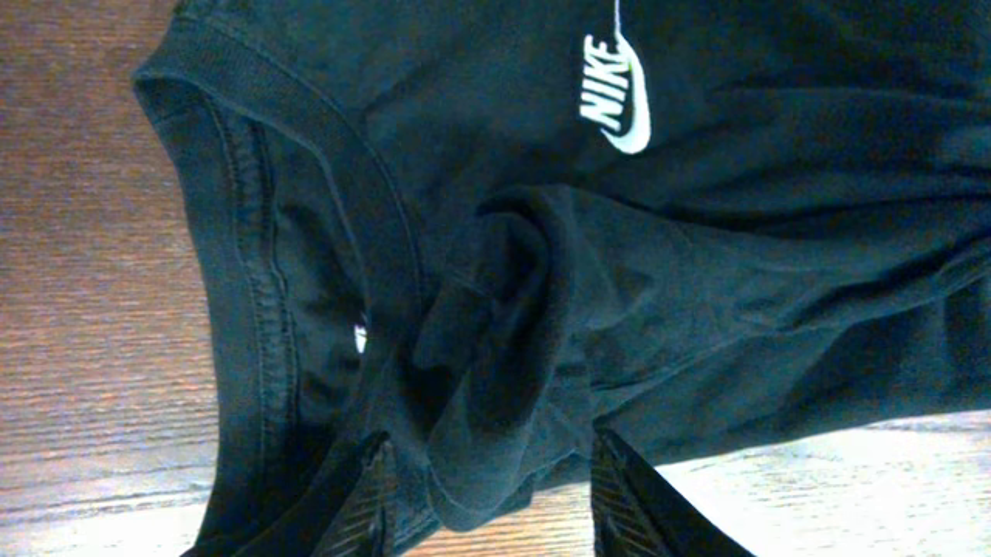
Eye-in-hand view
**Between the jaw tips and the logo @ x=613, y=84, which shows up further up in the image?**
the logo @ x=613, y=84

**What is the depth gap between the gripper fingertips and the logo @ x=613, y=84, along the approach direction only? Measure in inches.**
around 4.1 inches

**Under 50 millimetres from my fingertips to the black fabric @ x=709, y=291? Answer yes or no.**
no

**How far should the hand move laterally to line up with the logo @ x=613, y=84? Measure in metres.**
right by 0.039 metres

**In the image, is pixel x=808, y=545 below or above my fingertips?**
below

